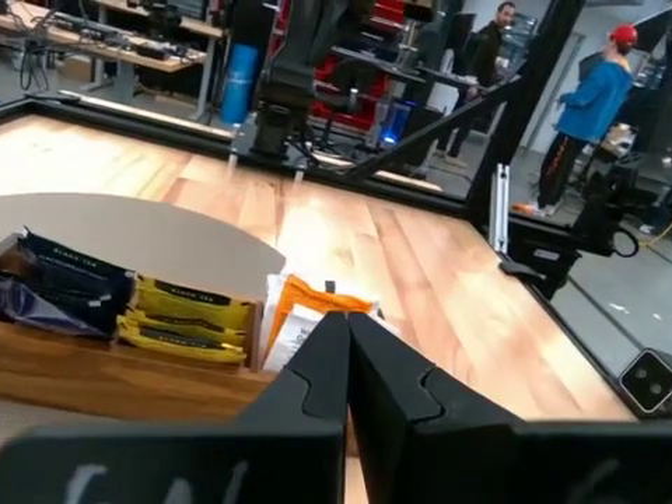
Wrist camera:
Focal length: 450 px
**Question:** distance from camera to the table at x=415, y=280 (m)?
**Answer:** 0.526

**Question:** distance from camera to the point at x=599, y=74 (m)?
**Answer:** 4.084

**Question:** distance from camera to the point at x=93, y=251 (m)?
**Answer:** 0.386

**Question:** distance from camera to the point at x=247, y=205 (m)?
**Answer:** 0.580

